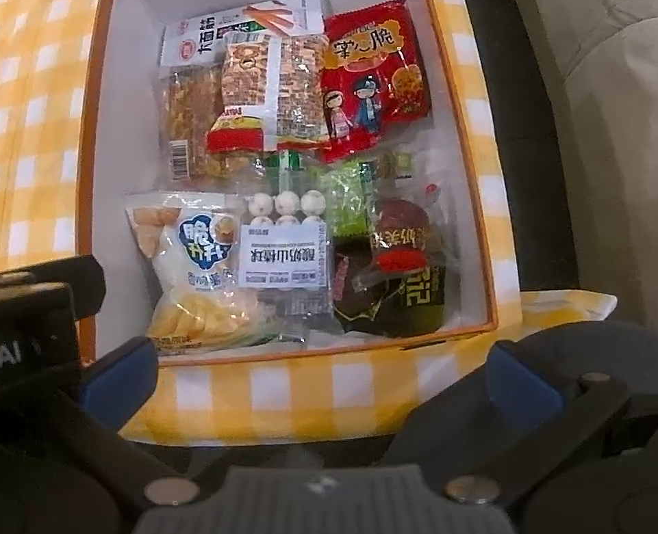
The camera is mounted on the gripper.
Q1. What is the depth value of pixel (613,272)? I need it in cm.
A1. approximately 47 cm

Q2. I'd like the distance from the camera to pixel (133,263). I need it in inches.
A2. approximately 12 in

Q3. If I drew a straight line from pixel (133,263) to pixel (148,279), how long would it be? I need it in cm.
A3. approximately 2 cm

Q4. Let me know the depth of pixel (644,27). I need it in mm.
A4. approximately 386 mm

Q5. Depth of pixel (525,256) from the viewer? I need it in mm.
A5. approximately 766 mm

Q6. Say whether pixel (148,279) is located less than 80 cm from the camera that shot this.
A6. yes

